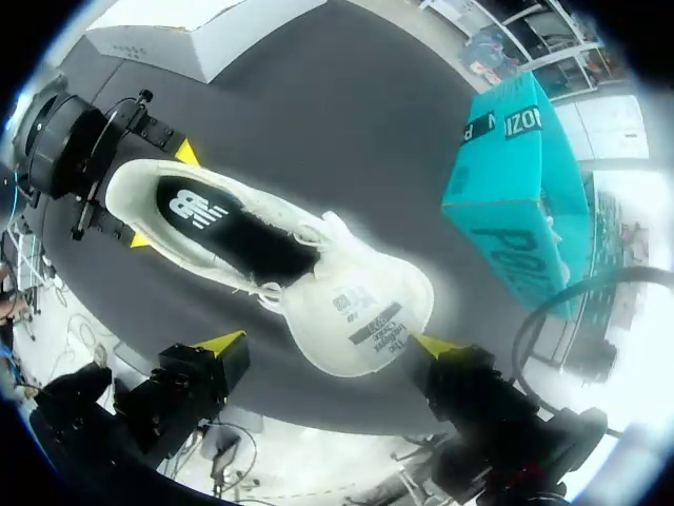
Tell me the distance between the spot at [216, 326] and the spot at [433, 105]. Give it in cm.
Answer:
44.3 cm.
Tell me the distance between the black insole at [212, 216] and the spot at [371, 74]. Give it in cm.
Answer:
28.8 cm.
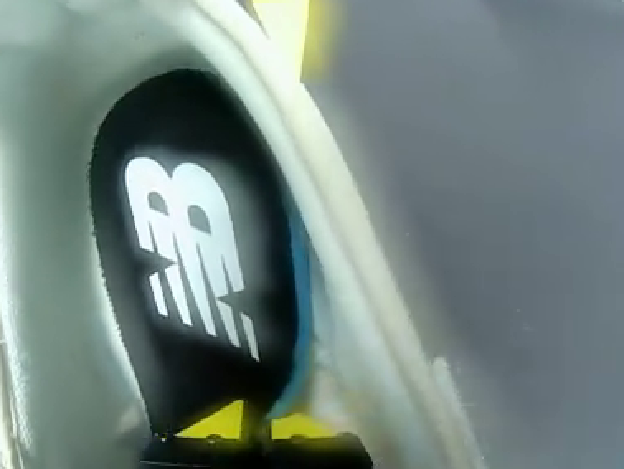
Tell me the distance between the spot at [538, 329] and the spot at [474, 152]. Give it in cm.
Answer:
7.6 cm.
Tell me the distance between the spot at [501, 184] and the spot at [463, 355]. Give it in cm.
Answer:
6.8 cm.
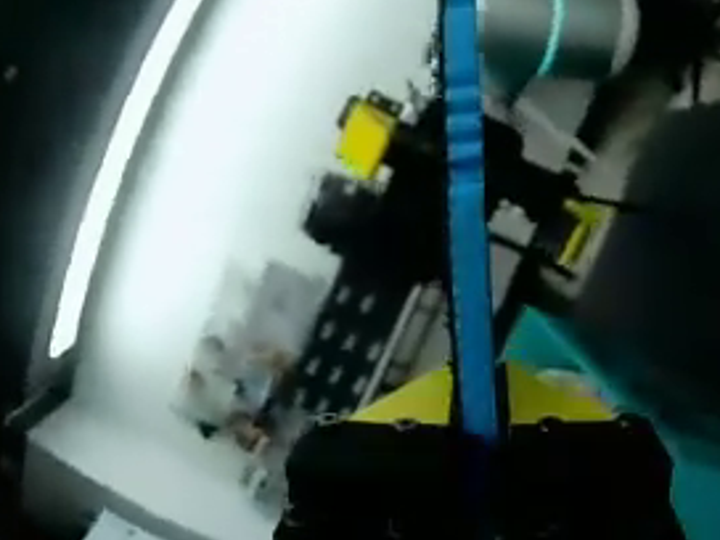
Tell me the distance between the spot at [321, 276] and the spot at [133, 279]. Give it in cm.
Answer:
132.4 cm.
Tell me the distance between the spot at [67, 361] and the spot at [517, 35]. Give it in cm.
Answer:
384.1 cm.
